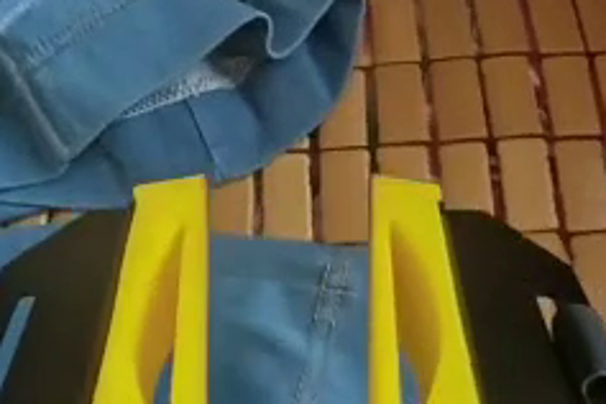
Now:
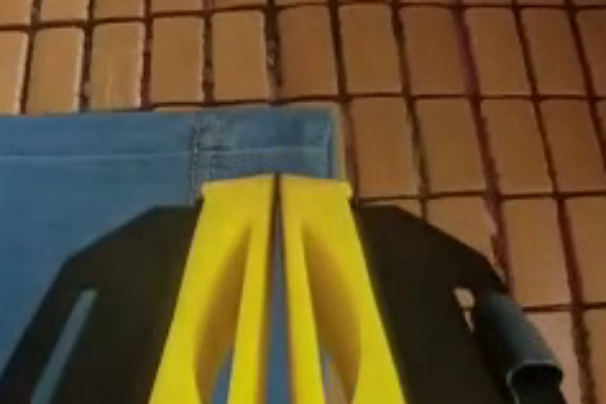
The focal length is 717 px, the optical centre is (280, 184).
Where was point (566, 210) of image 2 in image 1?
[596, 67]
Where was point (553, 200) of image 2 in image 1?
[584, 58]
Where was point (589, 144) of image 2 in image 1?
out of view
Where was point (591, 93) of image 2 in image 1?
out of view
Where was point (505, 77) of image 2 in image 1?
out of view
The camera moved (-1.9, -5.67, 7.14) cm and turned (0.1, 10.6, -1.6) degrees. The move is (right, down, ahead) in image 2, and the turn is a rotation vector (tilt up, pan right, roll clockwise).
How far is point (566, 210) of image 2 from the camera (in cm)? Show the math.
Same point in image 1: (596, 67)
Lens distortion: too large to triangulate
Depth by eye ≈ 24.0 cm
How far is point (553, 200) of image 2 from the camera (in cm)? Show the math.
Same point in image 1: (584, 58)
Lens distortion: too large to triangulate
Depth by eye ≈ 24.1 cm
